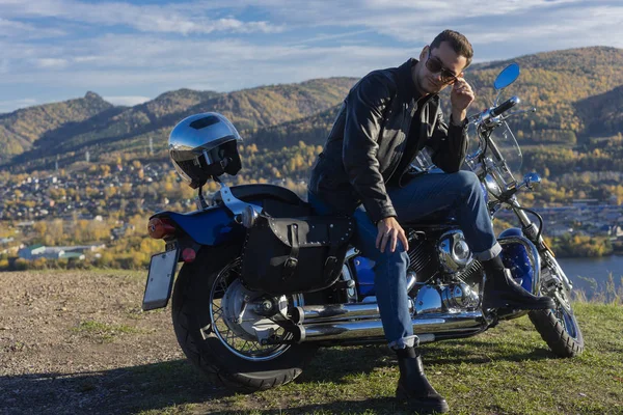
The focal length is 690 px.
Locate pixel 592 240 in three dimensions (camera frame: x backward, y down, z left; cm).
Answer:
(-1580, 75, -646)

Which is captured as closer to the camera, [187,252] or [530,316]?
[187,252]

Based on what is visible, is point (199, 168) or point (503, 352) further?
point (503, 352)

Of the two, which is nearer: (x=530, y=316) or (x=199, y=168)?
(x=199, y=168)

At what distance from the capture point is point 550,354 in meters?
4.47

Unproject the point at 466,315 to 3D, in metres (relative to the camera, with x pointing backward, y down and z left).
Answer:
(-3.96, 0.63, -0.90)

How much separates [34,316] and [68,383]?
2056mm

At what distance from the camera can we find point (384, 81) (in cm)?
362

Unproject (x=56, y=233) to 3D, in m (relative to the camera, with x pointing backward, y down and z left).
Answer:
(-30.36, 1.17, 11.27)

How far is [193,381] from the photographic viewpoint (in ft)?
12.9

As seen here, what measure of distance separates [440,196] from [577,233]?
1442 centimetres

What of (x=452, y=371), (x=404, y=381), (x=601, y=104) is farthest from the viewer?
(x=601, y=104)

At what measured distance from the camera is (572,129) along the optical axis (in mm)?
57156

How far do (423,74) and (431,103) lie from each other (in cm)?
32

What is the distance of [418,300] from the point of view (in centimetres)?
391

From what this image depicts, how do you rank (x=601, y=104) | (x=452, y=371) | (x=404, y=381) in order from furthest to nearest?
(x=601, y=104) → (x=452, y=371) → (x=404, y=381)

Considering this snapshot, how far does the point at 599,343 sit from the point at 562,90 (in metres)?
69.5

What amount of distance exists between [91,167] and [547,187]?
46.2 meters

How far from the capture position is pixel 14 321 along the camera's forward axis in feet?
18.5

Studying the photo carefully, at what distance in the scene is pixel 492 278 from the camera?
12.9 feet

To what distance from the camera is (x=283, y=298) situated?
12.4ft

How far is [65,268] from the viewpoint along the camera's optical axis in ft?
31.5

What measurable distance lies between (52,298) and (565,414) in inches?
197
